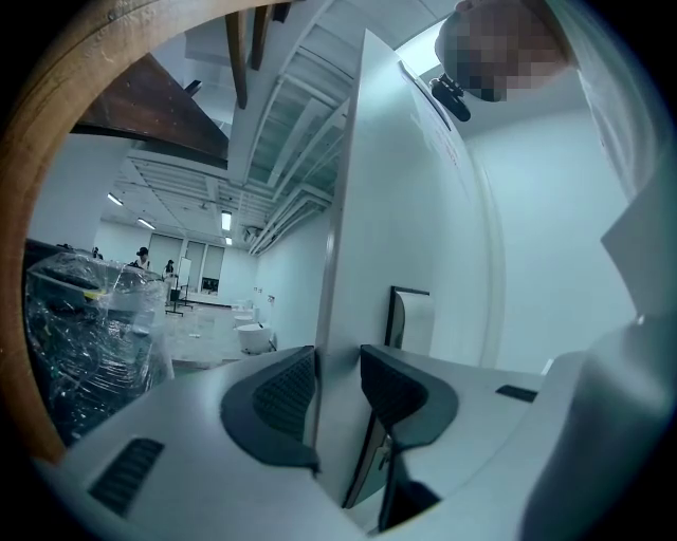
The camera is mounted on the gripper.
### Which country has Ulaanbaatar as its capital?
Mongolia

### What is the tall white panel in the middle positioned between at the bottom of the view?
It is between the two dark-padded fingers of the gripper.

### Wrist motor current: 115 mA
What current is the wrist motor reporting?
The wrist motor is reporting 115 mA.

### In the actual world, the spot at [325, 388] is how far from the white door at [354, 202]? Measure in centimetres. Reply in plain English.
Around 13.4 centimetres.

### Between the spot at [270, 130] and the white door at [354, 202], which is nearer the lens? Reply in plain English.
The white door at [354, 202] sits closer.

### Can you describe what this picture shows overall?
A wide fisheye view shows a two-fingered gripper around the edge of a tall white panel that looks like a door. On the left is a large room with ceiling lights, exposed pipes and a few people in the background, and on the right a person with a blurred face leans in close.

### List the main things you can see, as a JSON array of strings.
["gripper with dark finger pads", "white door-like panel", "person with blurred face", "bulky object wrapped in clear plastic", "ceiling lights", "ceiling pipes", "people in the background", "white walls"]

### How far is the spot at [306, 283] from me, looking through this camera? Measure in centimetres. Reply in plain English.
It's about 232.0 centimetres away.

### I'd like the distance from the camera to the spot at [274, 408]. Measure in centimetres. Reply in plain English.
Its depth is about 6.2 centimetres.

